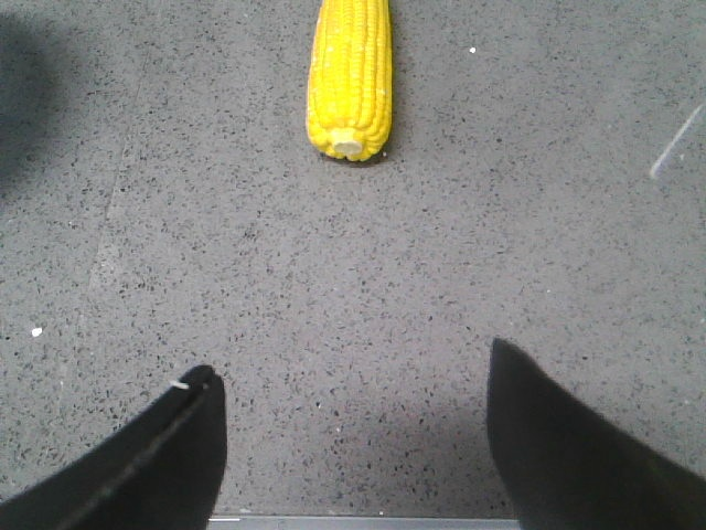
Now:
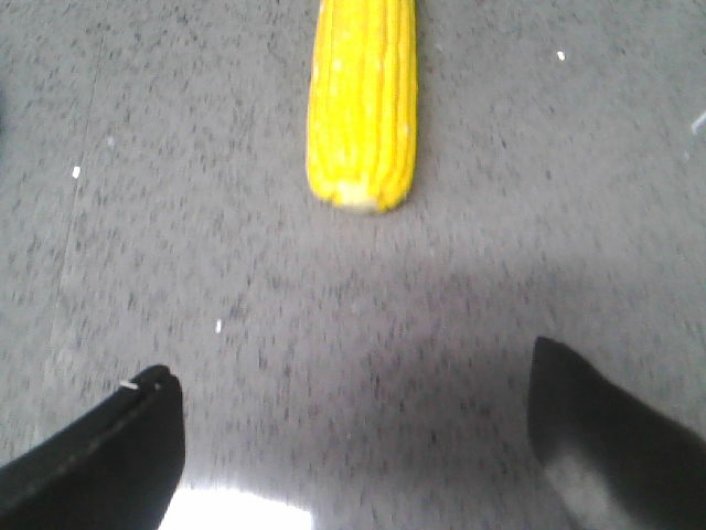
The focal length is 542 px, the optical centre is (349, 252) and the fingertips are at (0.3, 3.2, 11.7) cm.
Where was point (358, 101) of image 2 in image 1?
[346, 71]
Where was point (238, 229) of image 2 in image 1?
[251, 178]
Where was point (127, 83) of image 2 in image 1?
[166, 79]
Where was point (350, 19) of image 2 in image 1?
[340, 20]
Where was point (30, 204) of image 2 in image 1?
[86, 161]
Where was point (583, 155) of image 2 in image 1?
[526, 126]
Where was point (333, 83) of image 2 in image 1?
[327, 60]
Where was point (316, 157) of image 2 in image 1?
[313, 111]
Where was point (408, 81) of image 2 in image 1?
[385, 61]
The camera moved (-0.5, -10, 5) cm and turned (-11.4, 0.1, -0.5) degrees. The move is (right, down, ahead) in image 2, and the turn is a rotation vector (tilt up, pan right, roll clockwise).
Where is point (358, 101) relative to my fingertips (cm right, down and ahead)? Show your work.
Match in image 1: (346, 71)
Lens distortion: small
Without the rotation = (346, 71) rotated by (11.4, -0.1, 0.5) degrees = (347, -59)
Disparity in y = -59 - 101 = -160 px
Pixels from centre = -59 - 252 = -311 px
Depth = (focal length × move down - pixels from centre × move ahead) / disparity = (542 × (-10) - (-311) × 5) / (-160) = (-5420 - (-1555)) / (-160) = -3865 / (-160) = 24.2 cm
Right of the camera = (x - centre x) × depth / focal length = (358 - 349) × 24.2 / 542 = 0.4 cm
Down from the camera = (y - centre y) × depth / focal length = (101 - 252) × 24.2 / 542 = -6.7 cm
From the fingertips = (right, down, depth) - fingertips = (0.4, -6.7, 24.2) - (0.3, 3.2, 11.7) = (0.1, -9.9, 12.5) cm
If I closed now, would that point be between the fingertips? no
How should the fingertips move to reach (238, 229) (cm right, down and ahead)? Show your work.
Match in image 1: (251, 178)
Lens distortion: small
Without the rotation = (251, 178) rotated by (11.4, -0.1, 0.5) degrees = (246, 63)
Disparity in y = 63 - 229 = -166 px
Pixels from centre = 63 - 252 = -189 px
Depth = (focal length × move down - pixels from centre × move ahead) / disparity = (542 × (-10) - (-189) × 5) / (-166) = (-5420 - (-945)) / (-166) = -4475 / (-166) = 27.0 cm
Right of the camera = (x - centre x) × depth / focal length = (238 - 349) × 27.0 / 542 = -5.5 cm
Down from the camera = (y - centre y) × depth / focal length = (229 - 252) × 27.0 / 542 = -1.1 cm
From the fingertips = (right, down, depth) - fingertips = (-5.5, -1.1, 27.0) - (0.3, 3.2, 11.7) = (-5.8, -4.3, 15.3) cm
If I closed now, would that point be between the fingertips? no
